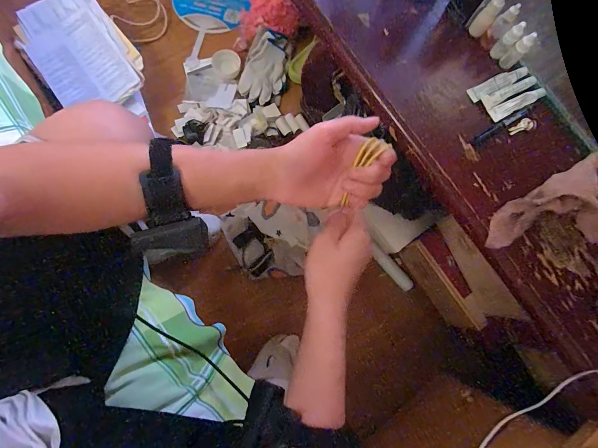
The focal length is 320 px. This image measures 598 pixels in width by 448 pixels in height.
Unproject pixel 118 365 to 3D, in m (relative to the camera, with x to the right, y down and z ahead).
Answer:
(-0.259, 0.203, 0.462)

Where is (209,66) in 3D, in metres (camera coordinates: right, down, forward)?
(-0.286, -0.508, 1.033)

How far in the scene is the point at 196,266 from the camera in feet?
2.96

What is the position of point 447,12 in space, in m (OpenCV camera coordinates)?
(0.249, -0.355, 0.541)

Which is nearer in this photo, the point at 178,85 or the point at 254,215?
the point at 254,215

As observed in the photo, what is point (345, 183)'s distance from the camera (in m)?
0.34

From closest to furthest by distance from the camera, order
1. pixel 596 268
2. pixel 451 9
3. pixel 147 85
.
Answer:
pixel 596 268
pixel 451 9
pixel 147 85

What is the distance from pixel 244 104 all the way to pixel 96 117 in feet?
2.27

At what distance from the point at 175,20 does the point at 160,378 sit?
3.711ft

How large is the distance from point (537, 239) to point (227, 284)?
714 mm

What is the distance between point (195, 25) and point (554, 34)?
3.348 feet

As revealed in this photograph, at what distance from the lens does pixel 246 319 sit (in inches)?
35.07

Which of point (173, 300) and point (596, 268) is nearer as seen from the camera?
point (596, 268)

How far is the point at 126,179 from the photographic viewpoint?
0.30m

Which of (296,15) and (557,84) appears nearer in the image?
(557,84)

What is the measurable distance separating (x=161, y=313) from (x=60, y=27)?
0.91 metres

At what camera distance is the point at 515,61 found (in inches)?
19.64

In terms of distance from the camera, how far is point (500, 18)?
0.48 meters

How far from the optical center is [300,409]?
293 millimetres

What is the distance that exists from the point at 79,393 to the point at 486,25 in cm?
76.3

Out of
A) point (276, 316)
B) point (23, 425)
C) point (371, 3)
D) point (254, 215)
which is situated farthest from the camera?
point (276, 316)

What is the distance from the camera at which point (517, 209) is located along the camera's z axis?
0.44 meters

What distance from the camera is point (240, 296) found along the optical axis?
2.950ft
